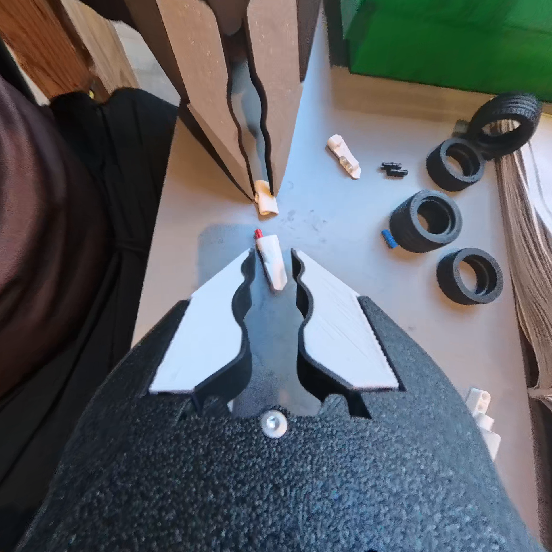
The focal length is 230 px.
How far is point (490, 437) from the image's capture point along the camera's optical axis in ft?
0.456

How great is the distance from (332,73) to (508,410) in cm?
30.4

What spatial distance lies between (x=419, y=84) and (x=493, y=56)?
0.174 feet

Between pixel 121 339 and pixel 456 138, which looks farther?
pixel 121 339

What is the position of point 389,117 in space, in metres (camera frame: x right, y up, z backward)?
(0.101, 0.141, -0.206)

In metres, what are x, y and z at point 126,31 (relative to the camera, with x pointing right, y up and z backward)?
(-0.639, 1.047, -0.991)

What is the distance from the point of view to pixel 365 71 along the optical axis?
20.7 cm

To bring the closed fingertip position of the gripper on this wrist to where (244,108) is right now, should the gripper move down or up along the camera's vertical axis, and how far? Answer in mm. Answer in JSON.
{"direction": "up", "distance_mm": 120}

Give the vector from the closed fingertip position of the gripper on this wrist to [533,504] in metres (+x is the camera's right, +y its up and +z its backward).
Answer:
(0.173, -0.167, -0.002)

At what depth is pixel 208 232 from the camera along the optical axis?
0.527ft

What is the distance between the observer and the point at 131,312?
230 mm

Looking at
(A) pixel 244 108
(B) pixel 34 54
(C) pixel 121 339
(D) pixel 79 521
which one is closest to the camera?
(D) pixel 79 521

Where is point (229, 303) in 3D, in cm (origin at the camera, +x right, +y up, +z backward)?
(-1.9, -1.1, -9.2)

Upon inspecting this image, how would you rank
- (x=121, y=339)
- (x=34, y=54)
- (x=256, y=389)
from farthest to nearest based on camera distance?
(x=34, y=54)
(x=121, y=339)
(x=256, y=389)

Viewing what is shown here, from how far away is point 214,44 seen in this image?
0.380 ft

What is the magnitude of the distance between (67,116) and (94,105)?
31 mm

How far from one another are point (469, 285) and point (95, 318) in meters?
0.330

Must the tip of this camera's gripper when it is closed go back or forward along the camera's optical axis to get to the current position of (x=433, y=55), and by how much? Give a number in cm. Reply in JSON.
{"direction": "forward", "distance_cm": 4.2}

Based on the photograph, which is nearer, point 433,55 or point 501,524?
point 501,524

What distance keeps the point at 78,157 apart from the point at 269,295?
25.0 centimetres

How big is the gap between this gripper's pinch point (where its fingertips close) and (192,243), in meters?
0.057

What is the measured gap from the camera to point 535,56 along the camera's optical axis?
0.642 feet

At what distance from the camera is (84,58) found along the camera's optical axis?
559mm

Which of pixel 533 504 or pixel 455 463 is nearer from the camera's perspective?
pixel 455 463

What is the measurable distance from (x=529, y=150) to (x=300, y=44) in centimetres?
21.8

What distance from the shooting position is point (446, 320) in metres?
0.174

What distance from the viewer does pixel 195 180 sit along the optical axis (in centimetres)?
16.7
